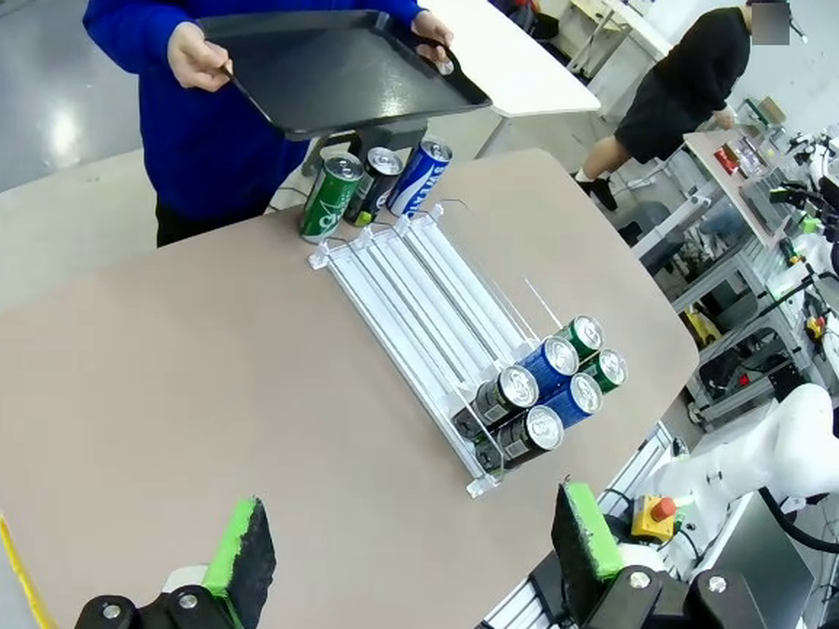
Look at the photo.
Operator: Filling the blank in 'the Pepsi can at [553, 363] is to the ___ of the green can at [339, 173]', which word makes it false, right or left?
Robot: left
Operator: Suppose the image is rotated so its right edge becomes the top edge. Would the green can at [339, 173] be below or above the Pepsi can at [553, 363]?
Robot: below
